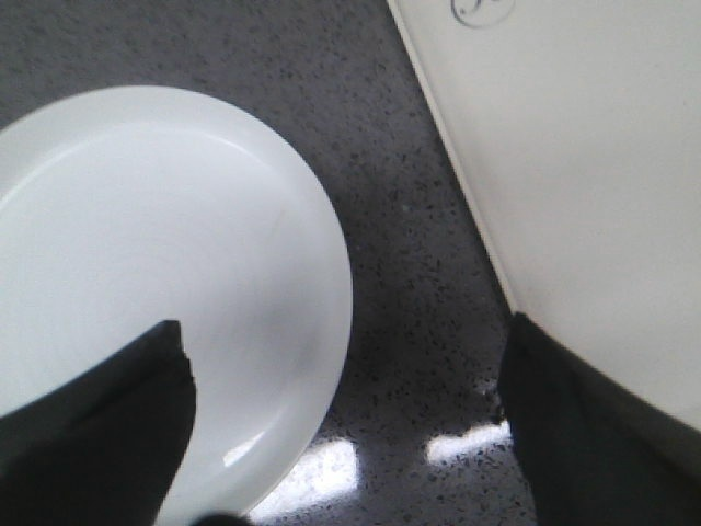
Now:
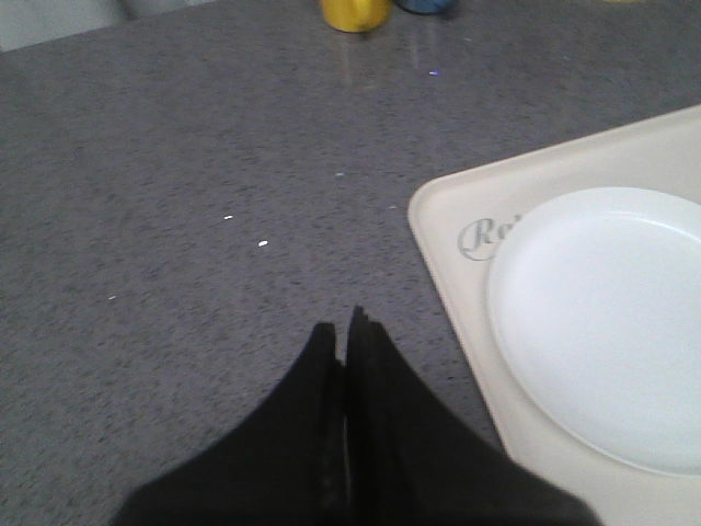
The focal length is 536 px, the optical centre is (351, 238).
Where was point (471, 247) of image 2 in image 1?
[468, 7]
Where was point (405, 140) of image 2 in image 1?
out of view
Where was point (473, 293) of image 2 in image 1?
[467, 80]
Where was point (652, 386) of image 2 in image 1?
out of view
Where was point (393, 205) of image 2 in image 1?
out of view
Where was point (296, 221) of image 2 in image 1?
out of view
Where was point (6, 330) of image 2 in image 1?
out of view
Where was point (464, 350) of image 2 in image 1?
[453, 167]
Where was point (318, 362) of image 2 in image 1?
on the gripper
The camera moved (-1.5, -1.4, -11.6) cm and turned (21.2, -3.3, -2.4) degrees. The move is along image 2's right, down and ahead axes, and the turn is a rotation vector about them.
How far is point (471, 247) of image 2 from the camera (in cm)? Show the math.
Match in image 1: (468, 7)
Lens distortion: small
Without the rotation = (468, 7) rotated by (-21.2, 3.3, 2.4) degrees = (495, 222)
Shift in y = 222 - 247 = -25 px
Pixels from centre = 222 - 238 = -16 px
Depth = (focal length * move down - pixels from centre * move ahead) / shift = (536 * (-1.4) - (-16) * (-11.6)) / (-25) = (-750.4 - 185.6) / (-25) = -936 / (-25) = 37.4 cm
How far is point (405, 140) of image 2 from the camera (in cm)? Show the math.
Match in image 1: out of view, so can't triangulate
Depth by eye: about 44.6 cm
